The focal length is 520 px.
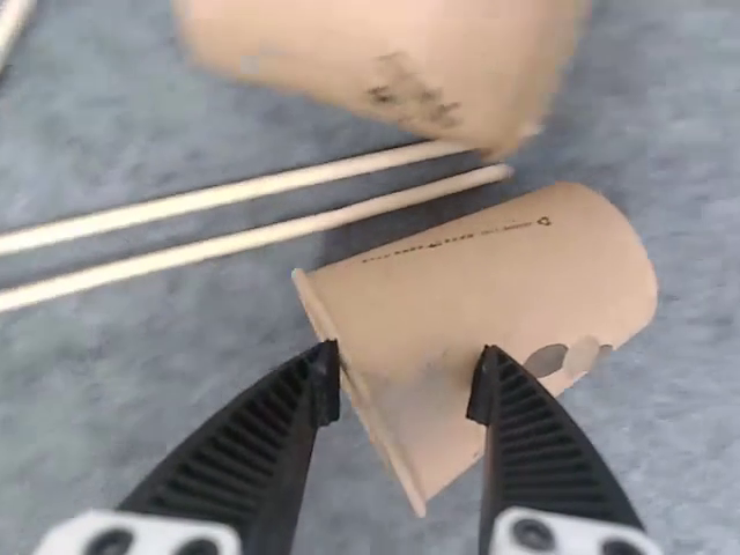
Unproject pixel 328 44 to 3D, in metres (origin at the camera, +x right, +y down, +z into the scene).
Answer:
(-0.012, -0.053, 0.119)

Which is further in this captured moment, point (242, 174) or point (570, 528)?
point (242, 174)

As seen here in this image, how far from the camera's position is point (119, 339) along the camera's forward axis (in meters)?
0.170

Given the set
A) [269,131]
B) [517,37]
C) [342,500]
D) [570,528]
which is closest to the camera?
[570,528]

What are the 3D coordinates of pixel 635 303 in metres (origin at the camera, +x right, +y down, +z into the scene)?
(0.080, 0.008, 0.164)

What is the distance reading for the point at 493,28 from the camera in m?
0.109

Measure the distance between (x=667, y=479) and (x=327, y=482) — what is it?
0.137 m

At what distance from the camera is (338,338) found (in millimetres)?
130

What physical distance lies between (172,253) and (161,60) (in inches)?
2.31

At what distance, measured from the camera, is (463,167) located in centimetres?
17.6

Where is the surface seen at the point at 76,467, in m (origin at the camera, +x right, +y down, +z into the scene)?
(-0.102, 0.063, 0.175)

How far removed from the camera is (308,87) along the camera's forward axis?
134 millimetres

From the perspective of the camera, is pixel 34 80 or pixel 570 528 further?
pixel 34 80

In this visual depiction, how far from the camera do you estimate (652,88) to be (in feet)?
0.601

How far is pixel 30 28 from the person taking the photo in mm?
153

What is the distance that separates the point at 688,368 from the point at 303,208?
6.28 inches

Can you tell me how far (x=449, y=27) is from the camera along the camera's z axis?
11.0cm

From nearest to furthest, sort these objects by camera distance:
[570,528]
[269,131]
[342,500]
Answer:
[570,528] < [269,131] < [342,500]

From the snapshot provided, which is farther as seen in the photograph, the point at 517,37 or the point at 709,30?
the point at 709,30

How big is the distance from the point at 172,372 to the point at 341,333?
76 millimetres

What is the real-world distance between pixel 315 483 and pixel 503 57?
15.0 cm

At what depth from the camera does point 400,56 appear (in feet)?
0.384

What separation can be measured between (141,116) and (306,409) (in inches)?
4.34
